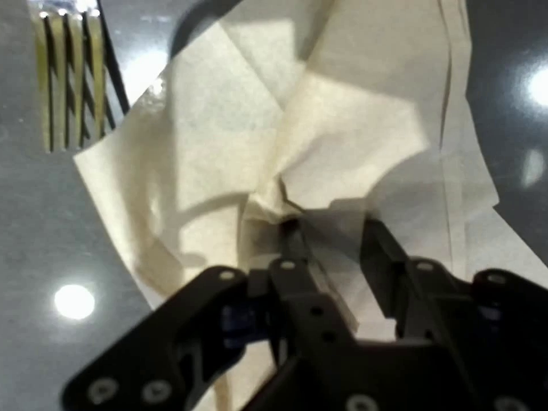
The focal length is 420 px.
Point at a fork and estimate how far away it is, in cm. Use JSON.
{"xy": [67, 20], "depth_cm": 14.9}
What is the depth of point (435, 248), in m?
0.176
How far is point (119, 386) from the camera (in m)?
0.080
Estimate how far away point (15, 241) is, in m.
0.181
